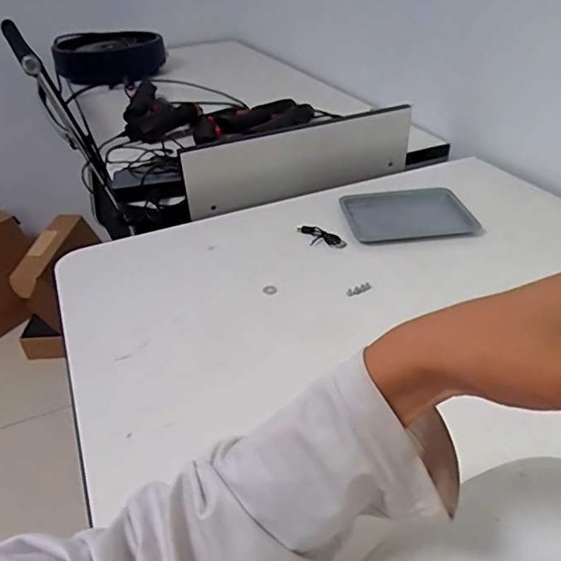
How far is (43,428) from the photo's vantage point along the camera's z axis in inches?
53.19

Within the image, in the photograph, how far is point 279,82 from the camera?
5.727ft

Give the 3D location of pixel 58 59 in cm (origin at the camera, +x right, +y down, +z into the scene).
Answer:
(-58.0, -57.6, 134.6)

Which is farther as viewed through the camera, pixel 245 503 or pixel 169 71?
pixel 169 71

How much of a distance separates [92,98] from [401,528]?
4.006ft

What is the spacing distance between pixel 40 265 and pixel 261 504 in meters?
1.399

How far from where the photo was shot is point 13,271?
4.686 ft

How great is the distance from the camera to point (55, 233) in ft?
4.956

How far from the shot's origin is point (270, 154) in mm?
789

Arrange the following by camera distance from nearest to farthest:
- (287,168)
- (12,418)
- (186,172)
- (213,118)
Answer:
(186,172)
(287,168)
(213,118)
(12,418)

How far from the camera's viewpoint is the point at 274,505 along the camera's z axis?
0.257m

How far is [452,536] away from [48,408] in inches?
50.63

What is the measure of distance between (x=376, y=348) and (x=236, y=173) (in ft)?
1.905

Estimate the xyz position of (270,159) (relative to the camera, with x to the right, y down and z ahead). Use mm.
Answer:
(-15, -186, 794)

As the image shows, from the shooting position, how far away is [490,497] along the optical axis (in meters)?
0.327

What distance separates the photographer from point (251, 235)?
68.9cm

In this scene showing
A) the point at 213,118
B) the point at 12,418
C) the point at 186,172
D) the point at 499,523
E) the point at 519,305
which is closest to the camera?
the point at 519,305

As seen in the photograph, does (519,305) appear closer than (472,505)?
Yes

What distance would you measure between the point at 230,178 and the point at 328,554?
23.26 inches

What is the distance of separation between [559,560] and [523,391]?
15.6cm

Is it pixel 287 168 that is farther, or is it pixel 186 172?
pixel 287 168

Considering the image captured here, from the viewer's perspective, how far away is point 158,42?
4.258 ft

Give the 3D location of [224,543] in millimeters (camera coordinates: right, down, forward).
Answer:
(-28, 132, 256)
